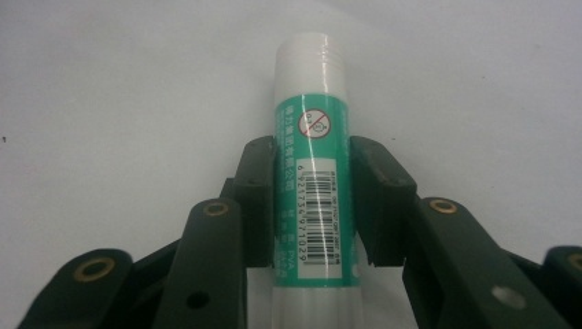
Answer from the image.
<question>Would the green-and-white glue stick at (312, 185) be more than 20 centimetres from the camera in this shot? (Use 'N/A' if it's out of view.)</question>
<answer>No</answer>
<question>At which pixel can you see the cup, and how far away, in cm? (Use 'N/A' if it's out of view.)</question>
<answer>N/A</answer>
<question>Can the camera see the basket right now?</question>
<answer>No</answer>
